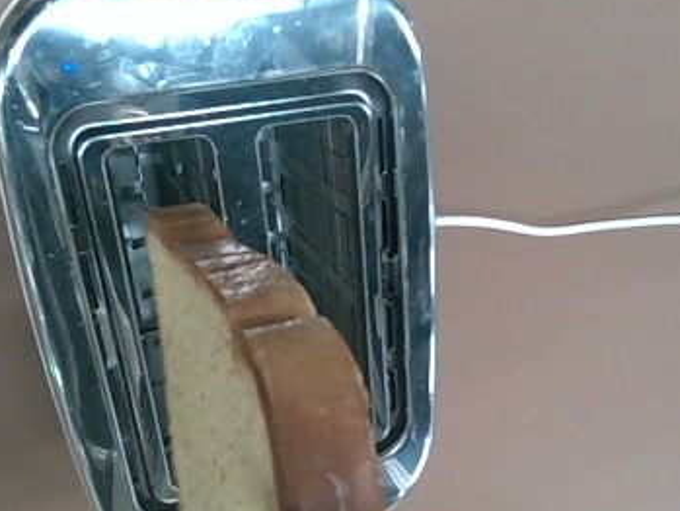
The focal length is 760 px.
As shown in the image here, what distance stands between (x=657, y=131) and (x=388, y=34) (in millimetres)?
364

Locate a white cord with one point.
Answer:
[640, 223]

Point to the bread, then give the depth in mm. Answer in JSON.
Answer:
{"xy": [254, 416], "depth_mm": 143}

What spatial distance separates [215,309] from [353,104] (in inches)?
5.38

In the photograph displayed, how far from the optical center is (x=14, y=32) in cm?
23.7

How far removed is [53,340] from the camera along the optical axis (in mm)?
270

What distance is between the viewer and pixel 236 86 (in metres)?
0.259

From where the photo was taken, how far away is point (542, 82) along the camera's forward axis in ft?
1.683

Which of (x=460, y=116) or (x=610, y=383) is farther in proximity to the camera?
(x=610, y=383)

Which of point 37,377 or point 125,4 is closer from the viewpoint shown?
point 125,4

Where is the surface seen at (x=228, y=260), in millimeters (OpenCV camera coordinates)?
(-26, 1, 177)

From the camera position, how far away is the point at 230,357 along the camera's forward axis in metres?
0.154

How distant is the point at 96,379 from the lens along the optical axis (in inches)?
10.85

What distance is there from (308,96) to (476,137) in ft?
0.858

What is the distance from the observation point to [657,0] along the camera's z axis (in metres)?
0.525

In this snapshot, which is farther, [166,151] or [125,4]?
[166,151]

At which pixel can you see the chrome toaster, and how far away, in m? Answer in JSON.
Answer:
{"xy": [45, 65], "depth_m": 0.240}

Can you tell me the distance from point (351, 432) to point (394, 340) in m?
0.185

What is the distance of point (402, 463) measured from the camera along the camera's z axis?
0.340 metres

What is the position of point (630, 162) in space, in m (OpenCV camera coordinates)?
(0.218, -0.069, 0.561)
